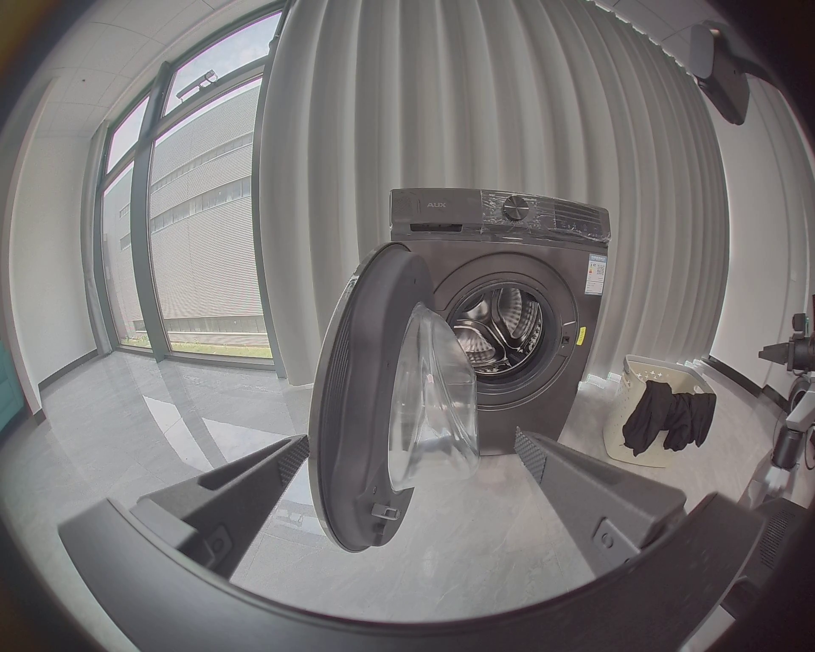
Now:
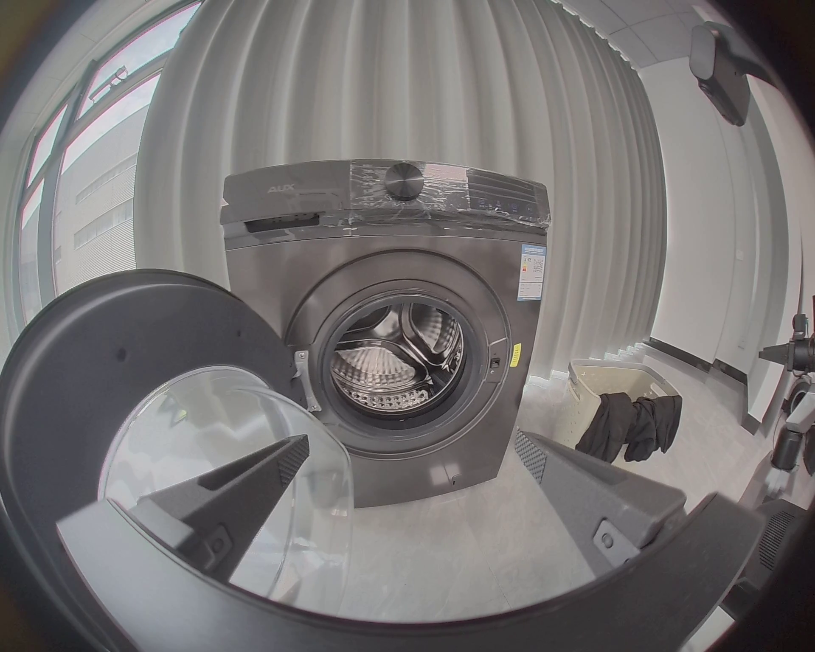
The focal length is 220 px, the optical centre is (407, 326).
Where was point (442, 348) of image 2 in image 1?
[519, 334]
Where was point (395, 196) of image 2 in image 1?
[510, 217]
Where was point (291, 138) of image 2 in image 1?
[404, 154]
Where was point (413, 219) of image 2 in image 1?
[518, 233]
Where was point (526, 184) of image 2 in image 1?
[593, 210]
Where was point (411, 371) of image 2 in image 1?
[492, 351]
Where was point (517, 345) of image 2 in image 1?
[583, 328]
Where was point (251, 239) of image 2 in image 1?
[412, 236]
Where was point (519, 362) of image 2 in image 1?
[583, 342]
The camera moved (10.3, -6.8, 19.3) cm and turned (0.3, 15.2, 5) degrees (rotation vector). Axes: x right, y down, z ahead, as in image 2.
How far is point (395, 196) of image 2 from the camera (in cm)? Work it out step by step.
Match in image 1: (510, 217)
Lens distortion: too large to triangulate
Depth by eye: about 29.5 cm
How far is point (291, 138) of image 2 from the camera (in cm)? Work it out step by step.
Match in image 1: (404, 154)
Lens distortion: too large to triangulate
Depth by eye: about 52.0 cm
